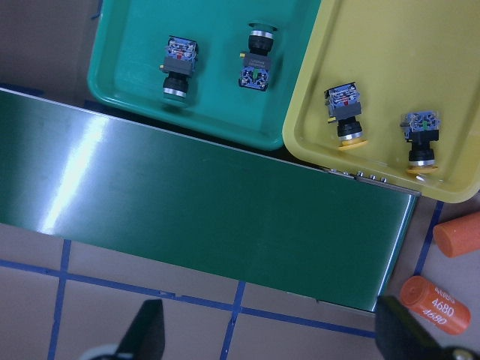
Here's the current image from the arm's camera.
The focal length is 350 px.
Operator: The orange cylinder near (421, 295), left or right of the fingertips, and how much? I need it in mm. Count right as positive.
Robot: +225
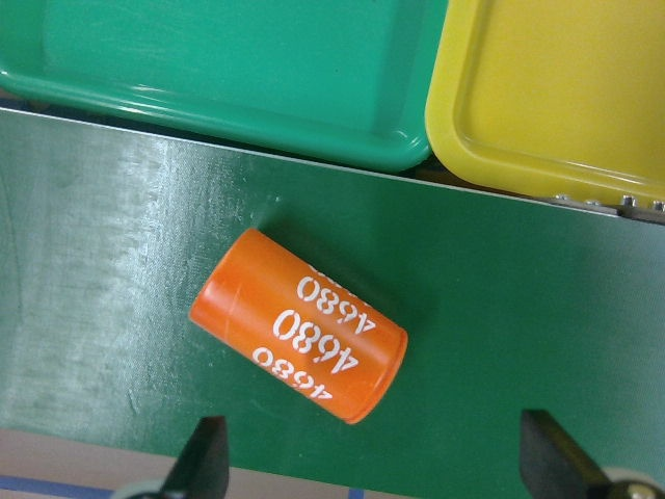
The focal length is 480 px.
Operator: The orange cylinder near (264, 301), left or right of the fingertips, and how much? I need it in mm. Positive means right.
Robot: -39
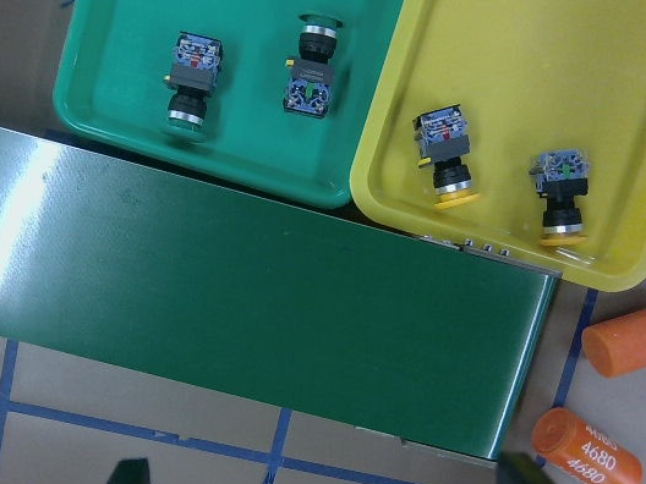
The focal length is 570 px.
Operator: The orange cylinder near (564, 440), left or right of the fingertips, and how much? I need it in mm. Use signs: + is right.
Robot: +229
